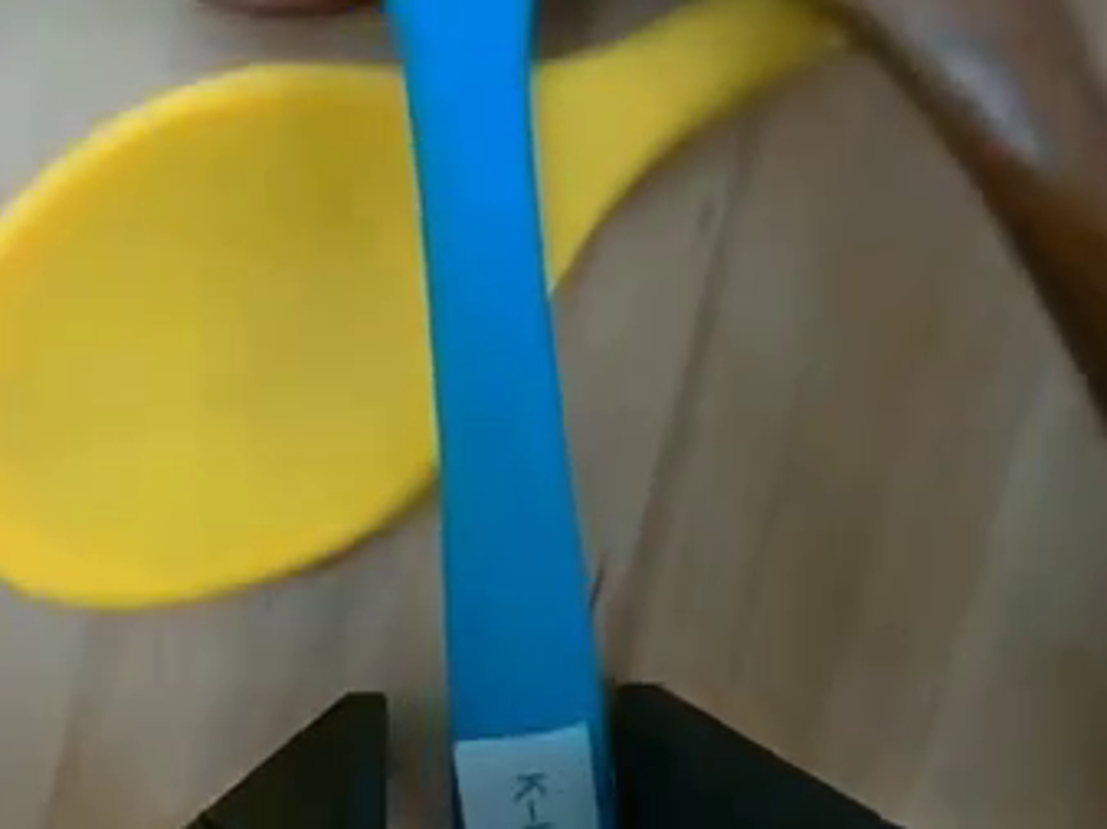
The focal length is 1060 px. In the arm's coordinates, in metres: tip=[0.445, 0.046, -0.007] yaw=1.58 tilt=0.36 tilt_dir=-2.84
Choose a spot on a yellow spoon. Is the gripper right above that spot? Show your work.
Yellow spoon: at (191, 381)
Going straight down, the gripper lands at: (511, 738)
Offset right in the picture: about -0.030 m
Offset up in the picture: about 0.035 m
Picture right, in the arm's axes = (cos(yaw), sin(yaw)) = (cos(1.58), sin(1.58)) = (-0.009, 1.000)
Picture up, in the arm's axes = (-sin(yaw), cos(yaw)) = (-1.000, -0.009)
Move = offset right * picture right + offset up * picture up = -0.030 * (-0.009, 1.000) + 0.035 * (-1.000, -0.009) = (-0.035, -0.030) m
Goal = tip + move = (0.445, 0.046) + (-0.035, -0.030) = (0.410, 0.016) m
Length of the move = sqrt((-0.035)^2 + (-0.030)^2) = 0.046 m
Lined up (within 0.02 m)? 0.046 >= 0.02, so no
